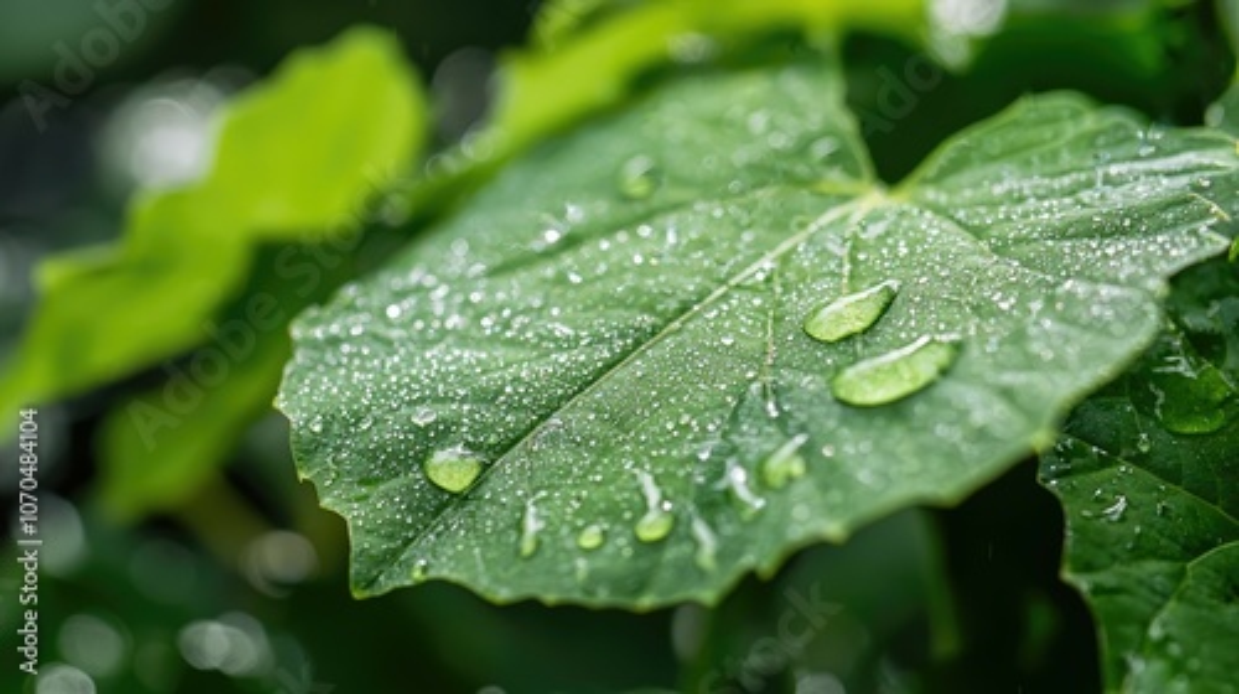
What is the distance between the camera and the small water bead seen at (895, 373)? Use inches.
Approximately 6.9 inches.
